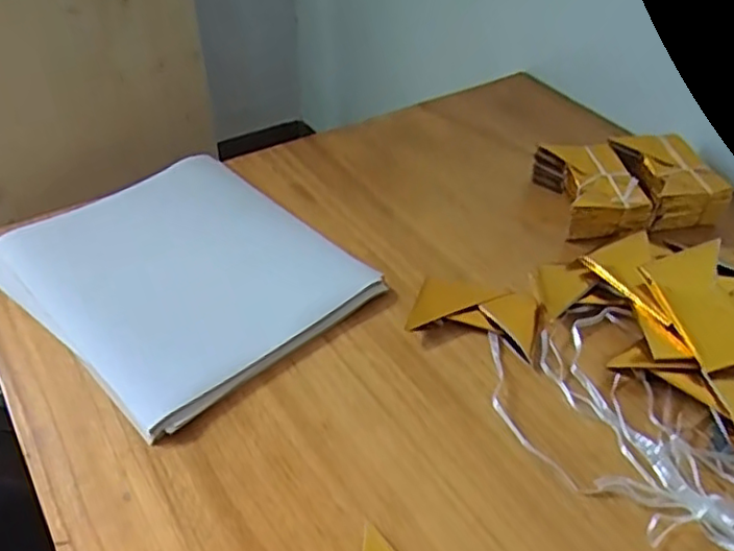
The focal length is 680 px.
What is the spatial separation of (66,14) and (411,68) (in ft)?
2.161

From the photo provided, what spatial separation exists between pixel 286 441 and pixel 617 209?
354 mm

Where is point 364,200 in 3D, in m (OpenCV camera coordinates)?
(-0.002, -0.071, 0.643)

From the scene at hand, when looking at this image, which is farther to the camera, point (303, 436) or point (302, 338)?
point (302, 338)

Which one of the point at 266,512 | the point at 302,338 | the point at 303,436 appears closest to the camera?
the point at 266,512

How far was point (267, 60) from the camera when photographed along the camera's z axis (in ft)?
4.181

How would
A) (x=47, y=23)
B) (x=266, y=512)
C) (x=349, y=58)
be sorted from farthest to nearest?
(x=349, y=58) > (x=47, y=23) > (x=266, y=512)

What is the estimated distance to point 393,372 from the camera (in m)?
0.491

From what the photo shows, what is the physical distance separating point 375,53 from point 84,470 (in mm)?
1124

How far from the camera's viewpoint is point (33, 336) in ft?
1.656

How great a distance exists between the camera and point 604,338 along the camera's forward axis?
20.58 inches

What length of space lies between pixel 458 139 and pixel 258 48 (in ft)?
2.262

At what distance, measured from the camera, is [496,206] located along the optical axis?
65.2 centimetres

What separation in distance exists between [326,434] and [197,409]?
0.088 m

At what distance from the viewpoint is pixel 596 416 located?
0.472 m

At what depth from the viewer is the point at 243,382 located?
47.5cm

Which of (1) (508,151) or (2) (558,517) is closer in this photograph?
(2) (558,517)

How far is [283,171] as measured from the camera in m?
0.672

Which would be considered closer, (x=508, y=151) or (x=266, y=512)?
(x=266, y=512)

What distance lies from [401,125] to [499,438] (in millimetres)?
389

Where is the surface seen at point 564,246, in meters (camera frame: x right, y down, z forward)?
(0.180, -0.026, 0.616)

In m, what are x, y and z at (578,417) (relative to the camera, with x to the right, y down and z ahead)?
(0.148, 0.100, 0.473)

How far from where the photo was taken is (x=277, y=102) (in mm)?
1273
